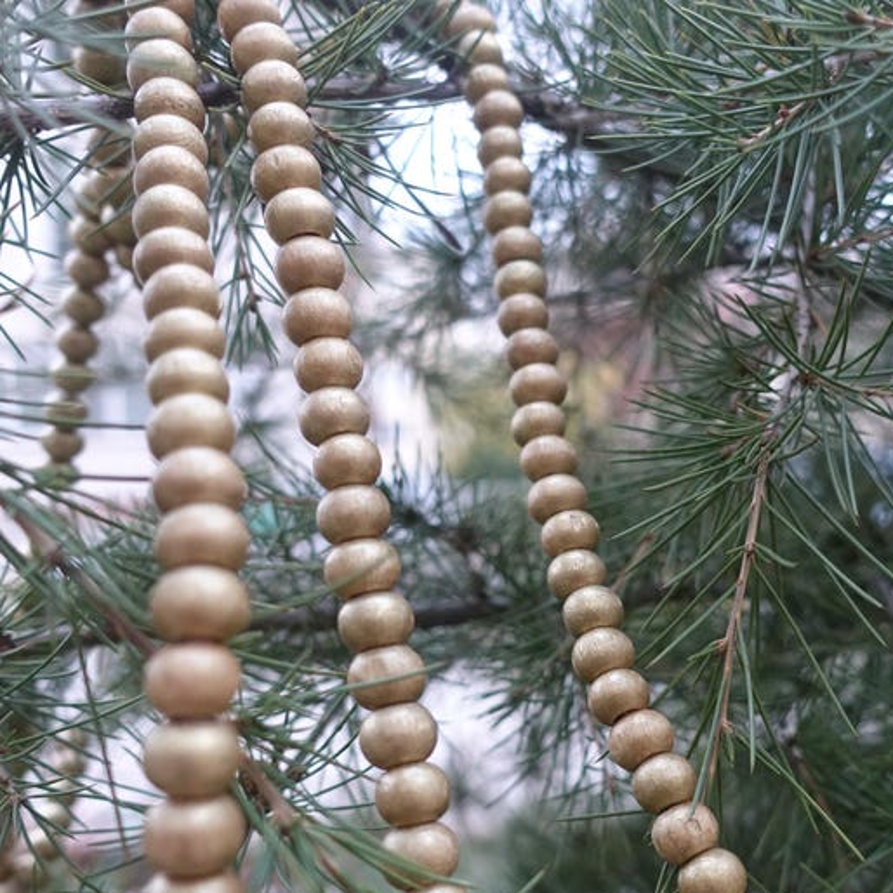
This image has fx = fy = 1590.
How far away does the spot at pixel (310,414) sit from the point where this was shot, in centimeters? Answer: 18.9 centimeters
How far away does the spot at pixel (351,421) sit from the point where this was shot, in centimeters? Answer: 18.9 centimeters
How far away does the gold painted bead at pixel (193,836) sit from the point where this was shot, in centimeters? Answer: 15.4 centimeters
How far away does the spot at pixel (2,44) sit from the point where this was shot, in centimeters? Answer: 18.1 centimeters
How far away does the spot at pixel (178,787) sit from the point where this was shot, in centimeters? Answer: 15.5 centimeters
How much is the distance from the spot at pixel (178,787) to the gold painted bead at pixel (193,836), in centimeters? Answer: 0.5 centimeters
